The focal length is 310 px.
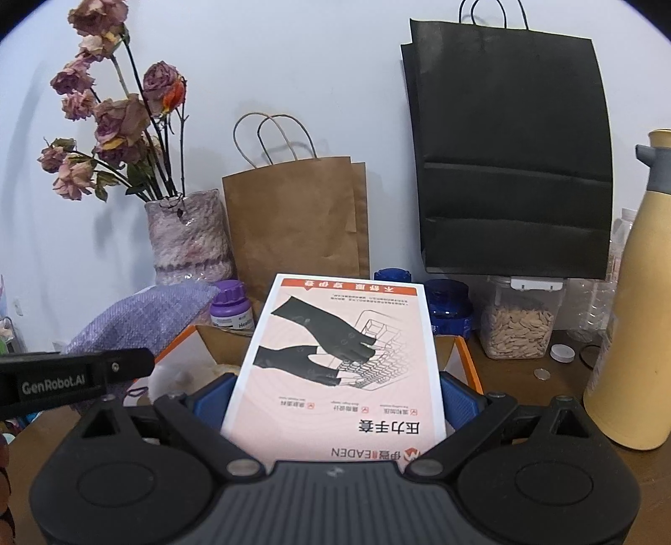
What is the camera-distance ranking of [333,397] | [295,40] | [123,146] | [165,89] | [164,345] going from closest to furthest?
[333,397] → [164,345] → [165,89] → [123,146] → [295,40]

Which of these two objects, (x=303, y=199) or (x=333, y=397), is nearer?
(x=333, y=397)

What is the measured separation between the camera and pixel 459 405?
4.15 inches

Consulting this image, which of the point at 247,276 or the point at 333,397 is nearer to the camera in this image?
the point at 333,397

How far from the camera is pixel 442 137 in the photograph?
0.29m

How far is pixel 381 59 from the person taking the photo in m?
0.35

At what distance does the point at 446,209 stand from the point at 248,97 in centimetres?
36.2

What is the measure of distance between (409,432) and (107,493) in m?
0.10

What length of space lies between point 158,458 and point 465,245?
34.2cm

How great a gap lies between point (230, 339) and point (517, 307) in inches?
14.30

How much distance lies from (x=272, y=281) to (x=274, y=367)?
0.32 meters

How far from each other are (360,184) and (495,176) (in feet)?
0.60

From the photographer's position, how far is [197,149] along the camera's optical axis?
1.498 feet

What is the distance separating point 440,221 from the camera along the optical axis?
12.74 inches

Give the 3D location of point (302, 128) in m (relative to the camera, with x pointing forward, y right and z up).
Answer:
(0.417, -0.051, 0.263)

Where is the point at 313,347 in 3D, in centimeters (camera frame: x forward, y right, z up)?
(13.8, -1.0, -2.0)

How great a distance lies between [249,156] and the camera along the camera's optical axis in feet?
1.47

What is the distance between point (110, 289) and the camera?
2.059 feet

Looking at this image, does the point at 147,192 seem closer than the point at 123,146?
No

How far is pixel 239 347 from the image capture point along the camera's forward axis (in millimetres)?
371

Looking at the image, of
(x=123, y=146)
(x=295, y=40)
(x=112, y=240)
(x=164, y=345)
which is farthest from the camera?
(x=112, y=240)

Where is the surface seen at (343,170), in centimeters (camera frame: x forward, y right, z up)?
(37.5, 0.8, 16.8)

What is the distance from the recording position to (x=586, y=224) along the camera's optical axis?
27.4 cm
